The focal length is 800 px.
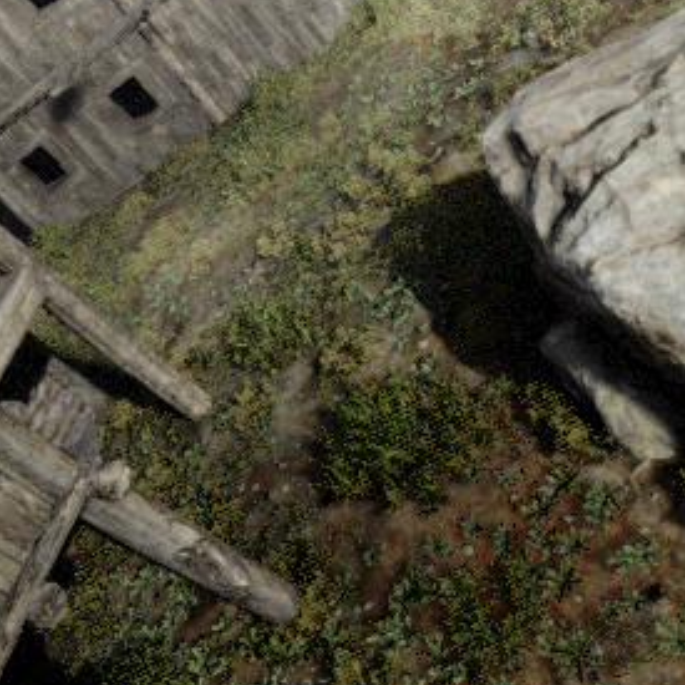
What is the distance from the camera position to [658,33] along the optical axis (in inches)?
298

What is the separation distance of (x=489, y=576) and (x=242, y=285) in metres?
6.01

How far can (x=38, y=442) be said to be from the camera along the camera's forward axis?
565 cm

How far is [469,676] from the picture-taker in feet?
22.5

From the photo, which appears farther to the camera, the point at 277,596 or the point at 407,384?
the point at 407,384

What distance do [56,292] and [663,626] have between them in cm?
655

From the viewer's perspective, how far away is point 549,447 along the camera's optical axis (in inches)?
306

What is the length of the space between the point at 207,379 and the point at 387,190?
11.8 ft

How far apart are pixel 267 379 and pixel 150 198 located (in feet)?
21.1

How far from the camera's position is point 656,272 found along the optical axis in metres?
6.50

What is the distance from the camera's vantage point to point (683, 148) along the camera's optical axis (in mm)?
6774

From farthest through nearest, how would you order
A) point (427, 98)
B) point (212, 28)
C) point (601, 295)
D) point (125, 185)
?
point (125, 185) > point (212, 28) > point (427, 98) > point (601, 295)

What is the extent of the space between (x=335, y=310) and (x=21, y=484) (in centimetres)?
555

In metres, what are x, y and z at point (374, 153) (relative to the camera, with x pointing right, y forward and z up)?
(0.38, 11.71, 2.73)

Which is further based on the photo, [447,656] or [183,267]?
[183,267]

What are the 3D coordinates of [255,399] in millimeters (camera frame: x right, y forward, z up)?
(-1171, 10149, -725)

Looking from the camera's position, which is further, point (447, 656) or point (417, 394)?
point (417, 394)

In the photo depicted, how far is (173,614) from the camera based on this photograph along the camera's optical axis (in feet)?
28.4

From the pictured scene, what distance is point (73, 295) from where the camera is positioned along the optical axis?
8867 millimetres

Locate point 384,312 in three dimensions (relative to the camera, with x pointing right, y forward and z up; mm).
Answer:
(428, 9872, 369)

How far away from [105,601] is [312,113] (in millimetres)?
8579

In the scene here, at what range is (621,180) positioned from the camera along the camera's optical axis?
22.7 ft

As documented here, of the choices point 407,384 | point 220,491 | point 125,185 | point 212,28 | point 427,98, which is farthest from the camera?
point 125,185
